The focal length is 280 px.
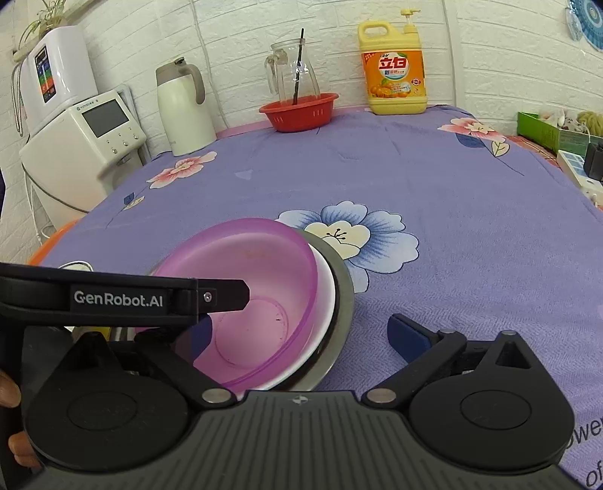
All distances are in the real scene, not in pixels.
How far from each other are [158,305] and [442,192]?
11.04 inches

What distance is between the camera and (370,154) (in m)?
0.385

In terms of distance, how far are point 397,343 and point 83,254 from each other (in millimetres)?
431

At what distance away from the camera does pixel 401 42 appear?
1.550 ft

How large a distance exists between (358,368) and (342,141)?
0.408 meters

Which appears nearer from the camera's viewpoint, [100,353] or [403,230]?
[100,353]

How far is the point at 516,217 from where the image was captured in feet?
0.682

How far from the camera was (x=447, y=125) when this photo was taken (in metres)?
0.461

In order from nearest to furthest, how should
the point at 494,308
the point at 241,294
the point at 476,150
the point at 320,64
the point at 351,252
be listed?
the point at 241,294 < the point at 494,308 < the point at 351,252 < the point at 476,150 < the point at 320,64

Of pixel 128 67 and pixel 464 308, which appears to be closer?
pixel 464 308

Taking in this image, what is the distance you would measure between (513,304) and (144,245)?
14.58 inches

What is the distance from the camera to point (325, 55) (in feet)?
1.998

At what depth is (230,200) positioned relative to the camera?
34.9 centimetres

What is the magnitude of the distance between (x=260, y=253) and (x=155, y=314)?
0.074 meters

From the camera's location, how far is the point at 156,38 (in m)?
0.579

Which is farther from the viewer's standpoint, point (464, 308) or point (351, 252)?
point (351, 252)

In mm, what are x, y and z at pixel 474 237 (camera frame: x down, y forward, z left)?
(-7, 202, -144)

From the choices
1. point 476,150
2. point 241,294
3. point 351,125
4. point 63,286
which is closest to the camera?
point 63,286

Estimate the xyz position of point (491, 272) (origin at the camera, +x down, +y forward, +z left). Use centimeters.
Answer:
(2.0, 16.9, -13.8)

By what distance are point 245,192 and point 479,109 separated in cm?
72.4

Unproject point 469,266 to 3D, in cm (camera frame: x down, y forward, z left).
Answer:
(1.6, 17.9, -12.4)

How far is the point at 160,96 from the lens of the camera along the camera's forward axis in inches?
23.16

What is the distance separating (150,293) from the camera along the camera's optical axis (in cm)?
7.8
